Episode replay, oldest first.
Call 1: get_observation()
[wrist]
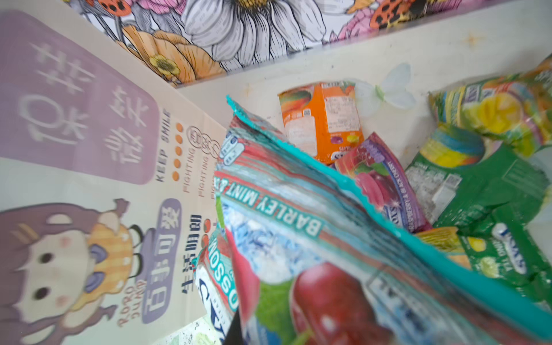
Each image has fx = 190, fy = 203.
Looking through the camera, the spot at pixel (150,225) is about 15 centimeters away.
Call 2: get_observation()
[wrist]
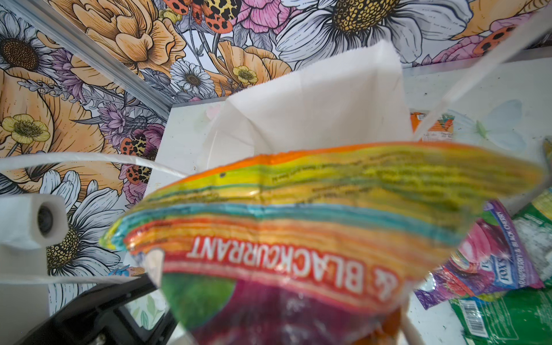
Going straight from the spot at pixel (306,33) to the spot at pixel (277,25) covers 6 centimeters.
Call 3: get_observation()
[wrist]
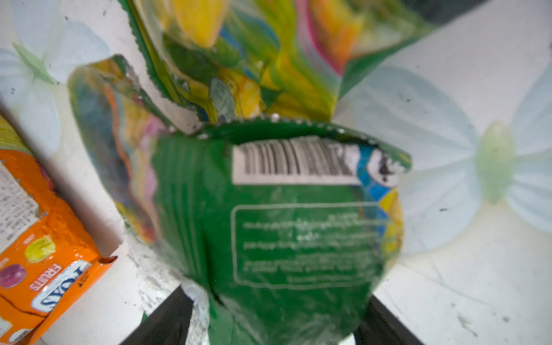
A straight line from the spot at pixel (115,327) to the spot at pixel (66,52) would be 18 centimeters long.
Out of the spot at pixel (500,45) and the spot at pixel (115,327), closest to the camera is the spot at pixel (500,45).
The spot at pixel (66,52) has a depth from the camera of 11 centimeters.
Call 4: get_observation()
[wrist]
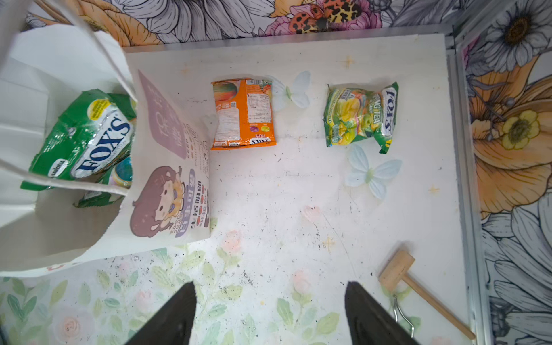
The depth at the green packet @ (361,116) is 35 centimeters.
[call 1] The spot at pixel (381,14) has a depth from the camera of 35 centimeters.
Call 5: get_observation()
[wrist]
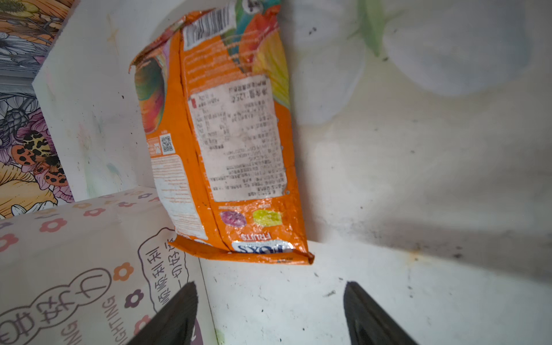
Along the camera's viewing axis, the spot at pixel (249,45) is 9 centimeters out.
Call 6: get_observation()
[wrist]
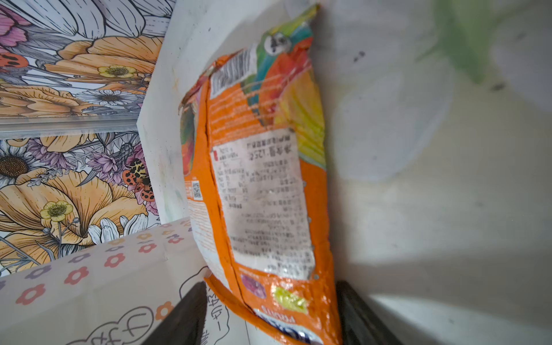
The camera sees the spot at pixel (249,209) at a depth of 9 centimeters.
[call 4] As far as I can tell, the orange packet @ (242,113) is 40 centimeters from the camera.
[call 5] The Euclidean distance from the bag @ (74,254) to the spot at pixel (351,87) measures 20 centimeters.
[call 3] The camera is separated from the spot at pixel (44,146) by 12 centimeters.
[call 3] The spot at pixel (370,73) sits 8 centimeters from the camera.
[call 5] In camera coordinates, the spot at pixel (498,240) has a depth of 8 centimeters.
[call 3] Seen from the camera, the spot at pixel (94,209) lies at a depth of 13 centimeters.
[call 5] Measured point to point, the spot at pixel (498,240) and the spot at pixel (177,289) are 23 centimeters apart.
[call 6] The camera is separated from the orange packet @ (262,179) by 8 centimeters.
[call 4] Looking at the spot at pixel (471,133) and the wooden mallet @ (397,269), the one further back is the spot at pixel (471,133).
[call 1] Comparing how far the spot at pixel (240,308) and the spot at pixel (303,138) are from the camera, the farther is the spot at pixel (303,138).
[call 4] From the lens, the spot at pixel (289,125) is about 42 centimeters away.
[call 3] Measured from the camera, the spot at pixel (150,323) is 7 centimeters away.
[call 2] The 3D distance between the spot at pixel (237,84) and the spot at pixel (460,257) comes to 56 centimeters.
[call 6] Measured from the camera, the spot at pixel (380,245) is 8 centimeters away.
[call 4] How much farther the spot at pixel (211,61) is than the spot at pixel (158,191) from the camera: 26 centimeters.
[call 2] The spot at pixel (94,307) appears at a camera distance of 12 centimeters.
